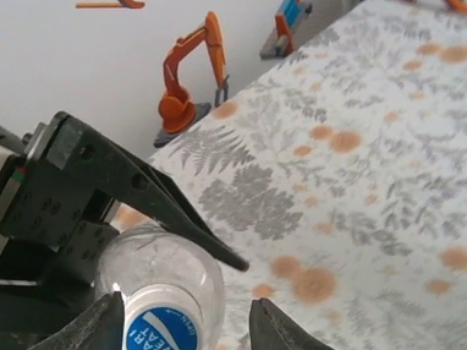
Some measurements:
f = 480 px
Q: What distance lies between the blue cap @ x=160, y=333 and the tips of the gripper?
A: 0.7 in.
